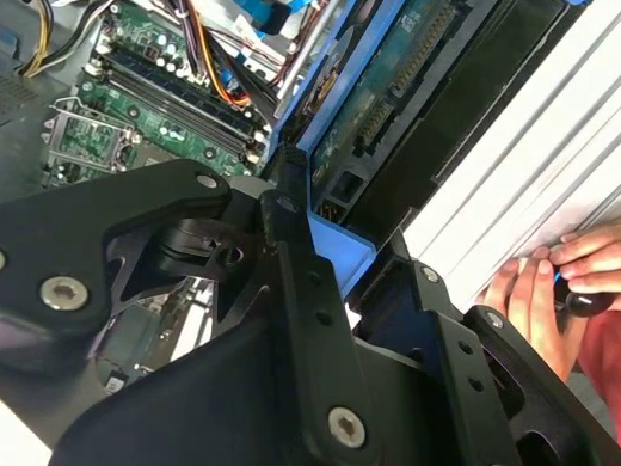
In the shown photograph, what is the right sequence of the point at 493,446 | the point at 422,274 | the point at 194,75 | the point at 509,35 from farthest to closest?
the point at 194,75, the point at 422,274, the point at 509,35, the point at 493,446

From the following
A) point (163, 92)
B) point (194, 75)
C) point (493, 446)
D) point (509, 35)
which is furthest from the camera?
point (163, 92)

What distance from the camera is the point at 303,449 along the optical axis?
0.203 ft

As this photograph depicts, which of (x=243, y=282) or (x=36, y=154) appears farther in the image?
(x=36, y=154)

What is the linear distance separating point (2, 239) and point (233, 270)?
5.4 cm

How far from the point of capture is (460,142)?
118 millimetres

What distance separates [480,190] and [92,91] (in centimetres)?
37.0

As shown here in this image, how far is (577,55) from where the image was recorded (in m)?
0.397

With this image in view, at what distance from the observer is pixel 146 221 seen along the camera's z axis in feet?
0.300

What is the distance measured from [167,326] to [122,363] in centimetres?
6.9

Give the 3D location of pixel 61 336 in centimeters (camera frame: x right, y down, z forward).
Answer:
(-3.4, 1.4, 6.3)

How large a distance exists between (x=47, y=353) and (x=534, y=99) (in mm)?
444

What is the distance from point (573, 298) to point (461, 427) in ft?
1.485

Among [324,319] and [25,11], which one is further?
[25,11]

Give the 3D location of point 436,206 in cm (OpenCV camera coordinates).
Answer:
(12.5, -2.7, 47.2)

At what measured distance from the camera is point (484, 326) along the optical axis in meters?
0.120

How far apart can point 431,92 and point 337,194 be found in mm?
39

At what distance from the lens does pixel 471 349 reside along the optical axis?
3.84 inches

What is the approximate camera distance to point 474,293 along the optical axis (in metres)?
0.526

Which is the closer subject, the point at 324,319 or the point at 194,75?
the point at 324,319

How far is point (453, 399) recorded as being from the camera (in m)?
0.082

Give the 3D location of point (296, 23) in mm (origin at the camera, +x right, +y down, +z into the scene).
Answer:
(-10, -153, 341)

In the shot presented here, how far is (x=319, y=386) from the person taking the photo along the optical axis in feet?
0.230
